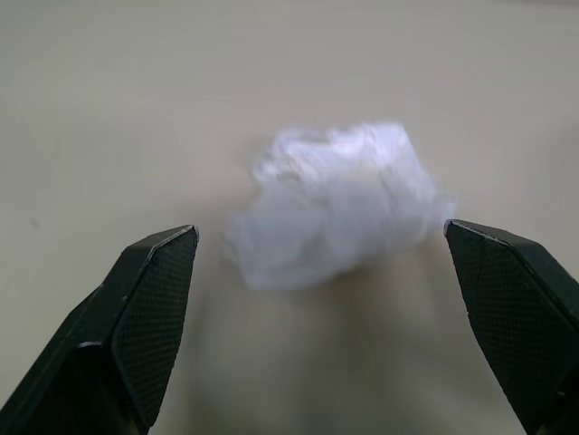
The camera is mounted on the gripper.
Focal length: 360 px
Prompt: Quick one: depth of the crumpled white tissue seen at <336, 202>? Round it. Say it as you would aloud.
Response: thirteen centimetres

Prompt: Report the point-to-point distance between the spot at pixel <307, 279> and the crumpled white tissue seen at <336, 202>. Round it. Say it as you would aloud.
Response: three centimetres

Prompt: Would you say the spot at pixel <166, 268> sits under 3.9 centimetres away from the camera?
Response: no

